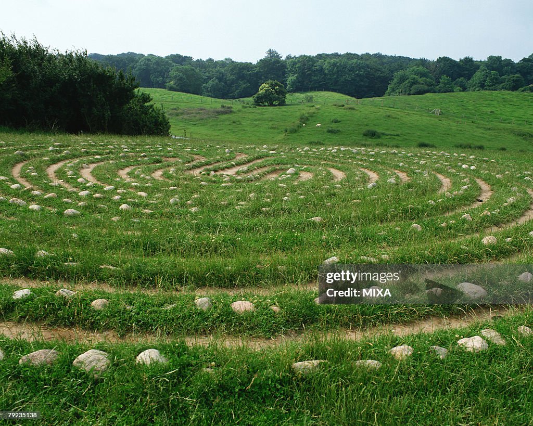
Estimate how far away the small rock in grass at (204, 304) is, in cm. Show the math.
Endpoints: (194, 304), (211, 304)
Actual size ~ 20.5 cm
Size in pixels = 211 - 194 = 17 px
Focal length ~ 370 px
Depth = focal length * actual size / size in pixels = 370 * 20.5 / 17 = 446.2 cm
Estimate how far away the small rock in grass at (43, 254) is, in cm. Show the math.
Endpoints: (36, 253), (50, 253)
Actual size ~ 21.2 cm
Size in pixels = 50 - 36 = 14 px
Depth = focal length * actual size / size in pixels = 370 * 21.2 / 14 = 560.3 cm
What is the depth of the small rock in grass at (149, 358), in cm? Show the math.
Endpoints: (136, 361), (166, 358)
Actual size ~ 28.5 cm
Size in pixels = sqrt((166 - 136)**2 + (361 - 358)**2) = 30 px
Depth = focal length * actual size / size in pixels = 370 * 28.5 / 30 = 351.5 cm
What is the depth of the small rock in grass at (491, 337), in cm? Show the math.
Endpoints: (481, 330), (506, 344)
Actual size ~ 29.3 cm
Size in pixels = sqrt((506 - 481)**2 + (344 - 330)**2) = 29 px
Depth = focal length * actual size / size in pixels = 370 * 29.3 / 29 = 373.8 cm
